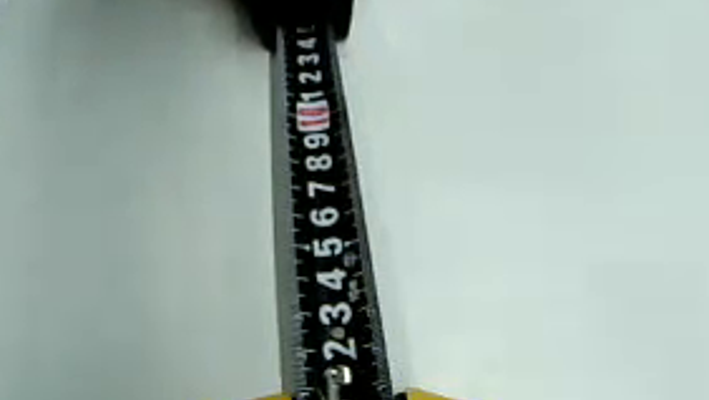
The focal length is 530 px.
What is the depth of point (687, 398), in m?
0.113
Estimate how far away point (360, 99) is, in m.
0.195
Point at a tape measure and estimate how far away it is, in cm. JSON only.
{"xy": [338, 378], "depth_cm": 11.9}
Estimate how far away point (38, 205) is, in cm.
17.1
